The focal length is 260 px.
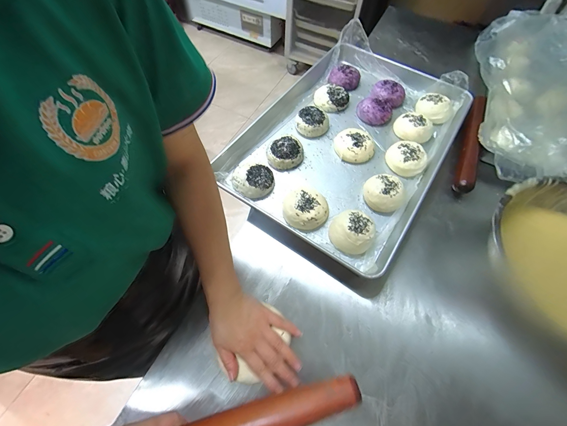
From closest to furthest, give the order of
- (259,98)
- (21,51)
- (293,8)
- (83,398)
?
(21,51) < (83,398) < (293,8) < (259,98)

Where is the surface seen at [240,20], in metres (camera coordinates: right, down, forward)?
(-0.348, -1.543, 2.116)

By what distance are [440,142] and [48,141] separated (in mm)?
728

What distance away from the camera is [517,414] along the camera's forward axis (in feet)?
1.380

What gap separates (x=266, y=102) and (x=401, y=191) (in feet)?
5.685

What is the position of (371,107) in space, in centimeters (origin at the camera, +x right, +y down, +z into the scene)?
(22.1, -26.6, 66.4)

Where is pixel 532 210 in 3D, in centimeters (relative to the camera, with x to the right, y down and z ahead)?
(50.2, -0.4, 53.3)

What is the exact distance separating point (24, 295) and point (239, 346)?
28.2 centimetres

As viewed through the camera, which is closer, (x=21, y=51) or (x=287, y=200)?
(x=21, y=51)

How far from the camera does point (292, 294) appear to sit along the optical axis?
1.550ft

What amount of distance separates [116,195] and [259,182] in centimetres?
34.9

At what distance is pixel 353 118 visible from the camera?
2.251 ft

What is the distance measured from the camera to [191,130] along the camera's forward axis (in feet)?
1.145

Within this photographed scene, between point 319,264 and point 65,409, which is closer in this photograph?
point 319,264

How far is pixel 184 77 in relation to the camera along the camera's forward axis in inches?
10.91

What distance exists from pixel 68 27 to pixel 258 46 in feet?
8.015

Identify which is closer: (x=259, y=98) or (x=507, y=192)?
(x=507, y=192)

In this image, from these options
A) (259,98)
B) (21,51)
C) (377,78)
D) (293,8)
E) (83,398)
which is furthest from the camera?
(259,98)

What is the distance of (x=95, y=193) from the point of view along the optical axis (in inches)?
7.67

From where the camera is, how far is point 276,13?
1.832 m

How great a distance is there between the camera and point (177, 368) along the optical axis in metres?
0.411

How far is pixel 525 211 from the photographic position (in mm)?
536

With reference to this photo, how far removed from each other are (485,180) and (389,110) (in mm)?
284
